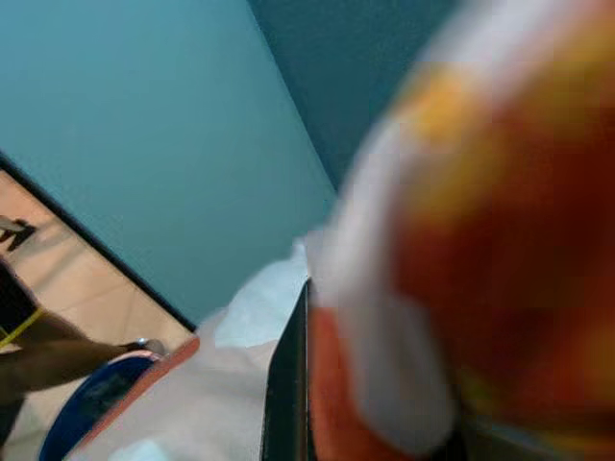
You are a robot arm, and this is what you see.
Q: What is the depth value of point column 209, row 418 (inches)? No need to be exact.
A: around 4 inches
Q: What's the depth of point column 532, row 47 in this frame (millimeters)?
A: around 73 millimeters
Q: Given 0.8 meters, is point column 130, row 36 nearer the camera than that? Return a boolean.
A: true
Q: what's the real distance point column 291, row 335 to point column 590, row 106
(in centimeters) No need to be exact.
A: around 7 centimeters
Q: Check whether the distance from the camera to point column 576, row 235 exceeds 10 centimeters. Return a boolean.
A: false
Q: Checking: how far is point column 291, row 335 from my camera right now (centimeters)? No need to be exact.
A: around 7 centimeters
